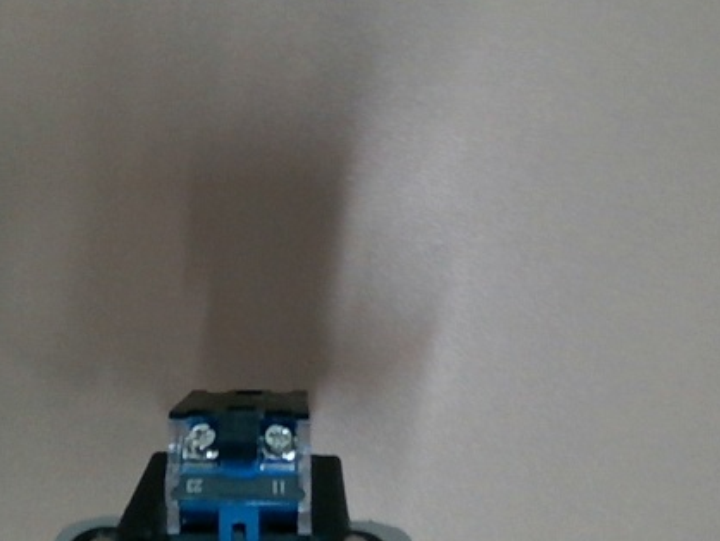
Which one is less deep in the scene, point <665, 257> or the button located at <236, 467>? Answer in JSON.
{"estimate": "button located at <236, 467>"}
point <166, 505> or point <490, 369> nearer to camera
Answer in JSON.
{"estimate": "point <166, 505>"}
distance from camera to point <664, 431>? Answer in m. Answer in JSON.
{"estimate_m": 0.211}
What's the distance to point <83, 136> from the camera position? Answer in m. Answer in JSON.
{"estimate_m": 0.178}
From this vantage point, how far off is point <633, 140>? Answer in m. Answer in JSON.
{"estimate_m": 0.197}
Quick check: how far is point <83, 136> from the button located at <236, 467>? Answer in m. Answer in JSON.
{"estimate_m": 0.105}
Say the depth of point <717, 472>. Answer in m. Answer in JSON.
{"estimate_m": 0.216}
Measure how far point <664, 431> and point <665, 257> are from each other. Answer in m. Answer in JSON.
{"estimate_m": 0.053}
